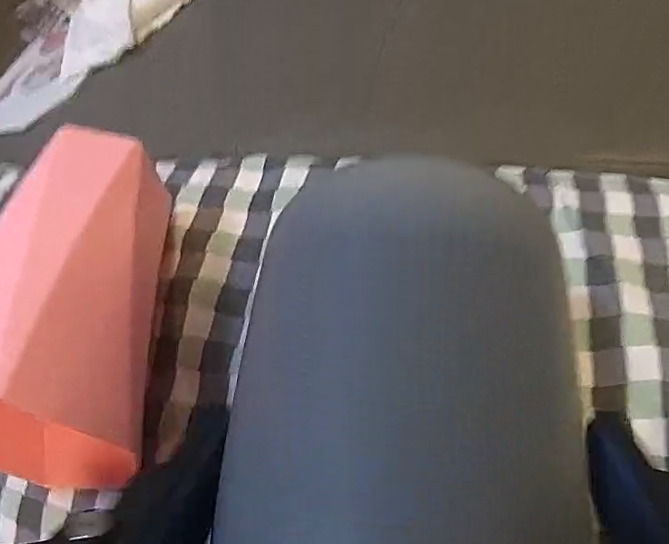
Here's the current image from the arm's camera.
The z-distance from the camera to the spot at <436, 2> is 0.614 m.
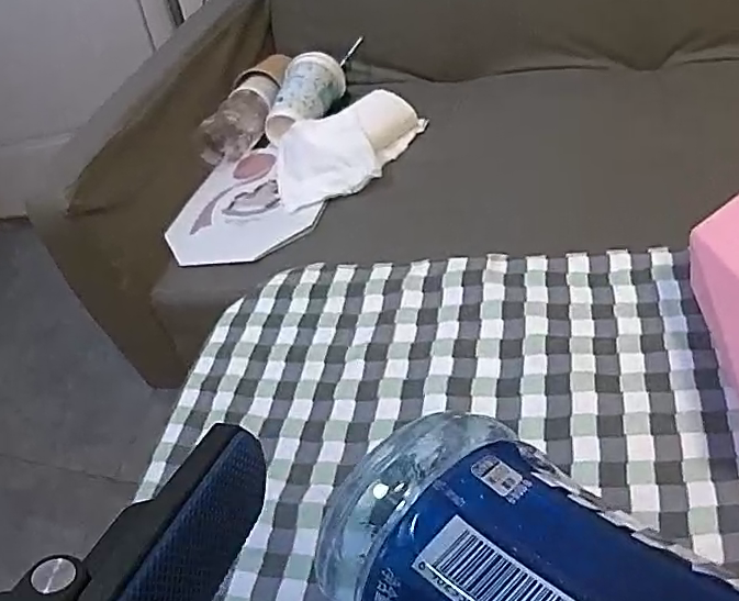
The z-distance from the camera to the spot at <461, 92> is 0.909 m.
